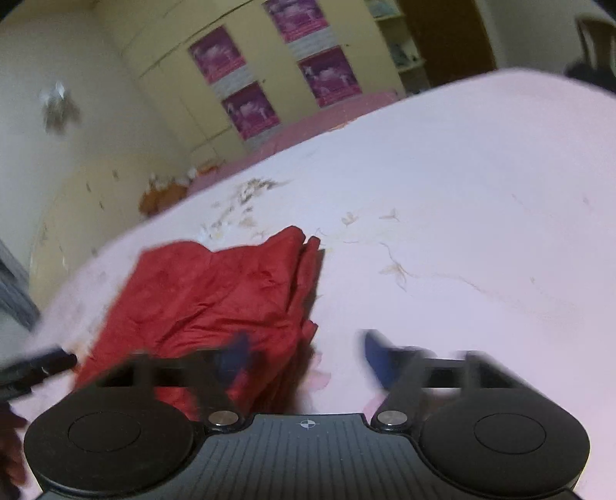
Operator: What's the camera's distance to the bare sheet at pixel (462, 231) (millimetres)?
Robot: 194 mm.
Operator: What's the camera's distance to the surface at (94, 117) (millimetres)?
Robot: 1386 mm.
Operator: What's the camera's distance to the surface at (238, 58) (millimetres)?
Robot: 1755 mm.
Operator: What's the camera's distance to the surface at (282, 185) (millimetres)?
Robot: 411 mm.
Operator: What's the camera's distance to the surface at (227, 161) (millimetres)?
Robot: 2400 mm.
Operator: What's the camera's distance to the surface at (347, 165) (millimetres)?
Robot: 361 mm.
